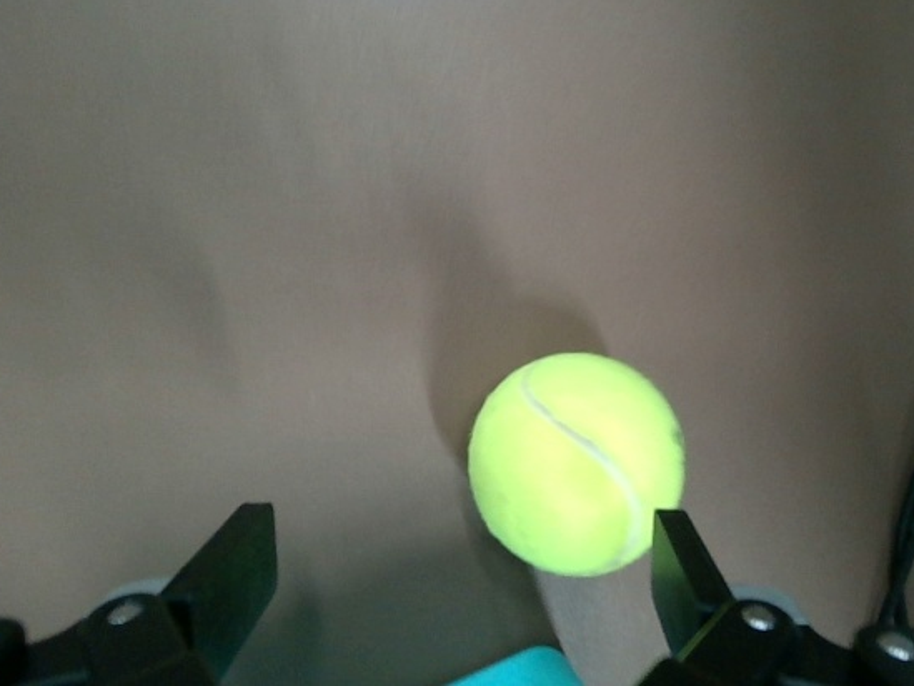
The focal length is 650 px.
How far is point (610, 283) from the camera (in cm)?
23.2
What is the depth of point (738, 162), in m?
0.241
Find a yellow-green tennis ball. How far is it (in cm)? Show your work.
Pixel: (576, 453)
Endpoints: (513, 552), (637, 373)
Size in pixels = √((637 - 513)² + (552 - 373)²) = 218 px
Physical size ≈ 6.5 cm
Distance from the camera = focal length × physical size / size in pixels = 650 × 6.5 / 218 = 19.4 cm
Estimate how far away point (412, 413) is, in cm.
21.8
